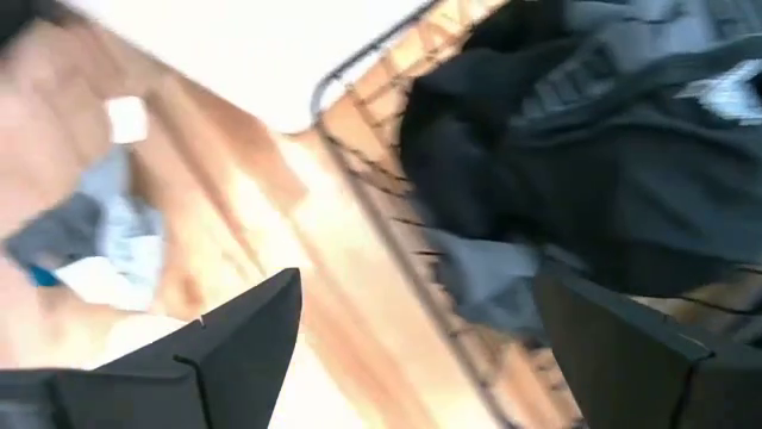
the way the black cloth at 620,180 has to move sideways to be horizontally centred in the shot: left.
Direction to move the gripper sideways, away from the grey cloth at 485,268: left.
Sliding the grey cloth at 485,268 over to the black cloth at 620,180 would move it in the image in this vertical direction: up.
